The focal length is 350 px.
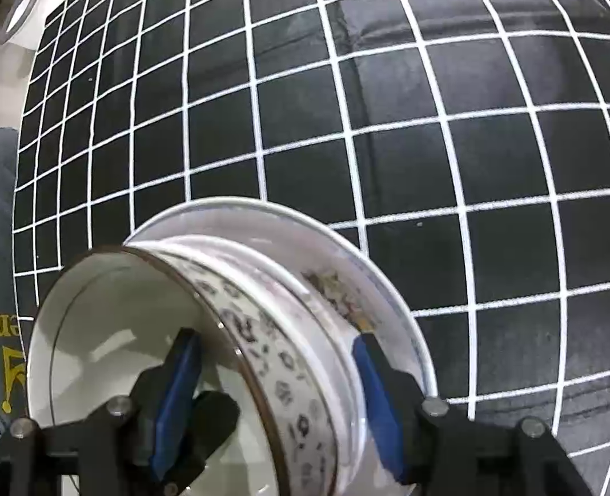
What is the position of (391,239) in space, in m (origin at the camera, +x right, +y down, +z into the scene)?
(0.042, -0.004, 0.167)

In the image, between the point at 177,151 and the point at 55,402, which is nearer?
the point at 55,402

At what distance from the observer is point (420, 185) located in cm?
16.4

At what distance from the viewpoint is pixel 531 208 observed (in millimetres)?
146

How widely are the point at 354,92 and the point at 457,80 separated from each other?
0.188 feet

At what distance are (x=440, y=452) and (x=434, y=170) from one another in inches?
5.22

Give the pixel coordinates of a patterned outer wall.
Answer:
[275,356]

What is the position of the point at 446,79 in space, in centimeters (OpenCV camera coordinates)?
(7.7, -8.9, 16.0)

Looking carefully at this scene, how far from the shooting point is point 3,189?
0.331 metres

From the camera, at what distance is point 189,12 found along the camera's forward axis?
21.4 centimetres

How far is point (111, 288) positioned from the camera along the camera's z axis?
0.127 m

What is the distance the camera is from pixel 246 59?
19.6cm

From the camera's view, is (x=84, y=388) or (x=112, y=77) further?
(x=112, y=77)

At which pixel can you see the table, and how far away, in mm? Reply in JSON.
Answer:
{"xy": [446, 88], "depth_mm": 160}

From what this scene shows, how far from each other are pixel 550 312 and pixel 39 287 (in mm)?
384

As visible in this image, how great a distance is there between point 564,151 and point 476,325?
3.99 inches

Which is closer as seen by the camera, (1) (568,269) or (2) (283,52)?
(1) (568,269)

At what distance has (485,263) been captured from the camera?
0.153 metres

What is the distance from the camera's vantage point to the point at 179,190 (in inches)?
8.16
